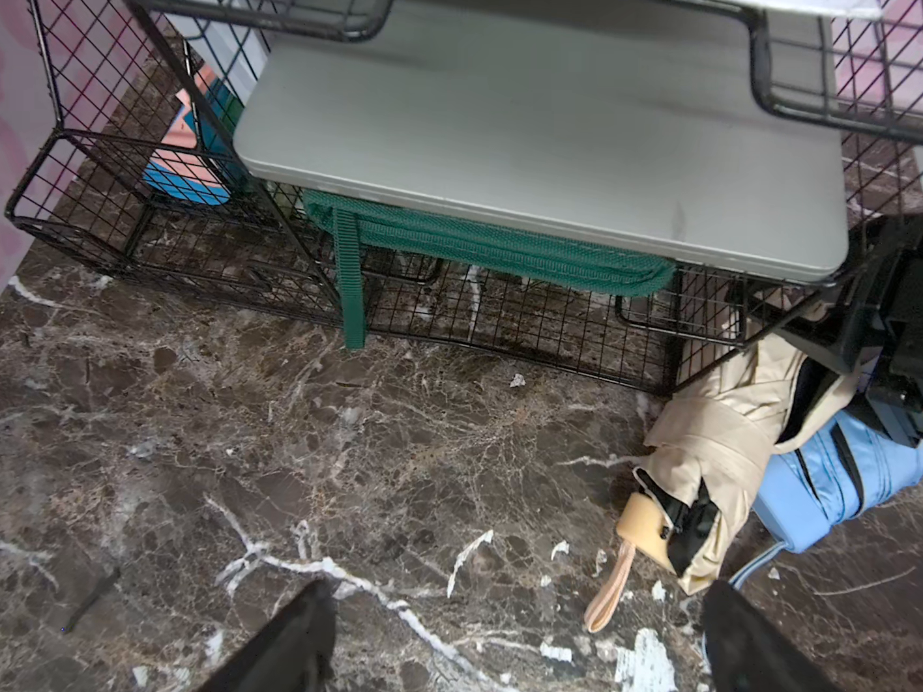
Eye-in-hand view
Were the light blue umbrella @ (x=841, y=481) moved across to the gripper's other side, would it appear left of the gripper in the image? yes
If someone looks at this photo as it is, which side, left or right, should they search for the light blue umbrella @ (x=841, y=481)? right
Measuring x from the photo's centre, increasing to the right, is the beige umbrella @ (x=724, y=425)'s horizontal error positive or negative? positive
If someone accidentally deleted half the image and the beige umbrella @ (x=724, y=425) survived, which half went, right or left? left
